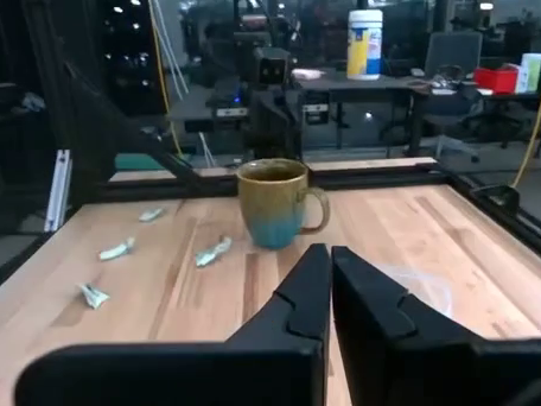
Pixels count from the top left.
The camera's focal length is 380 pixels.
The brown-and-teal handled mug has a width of 102 mm.
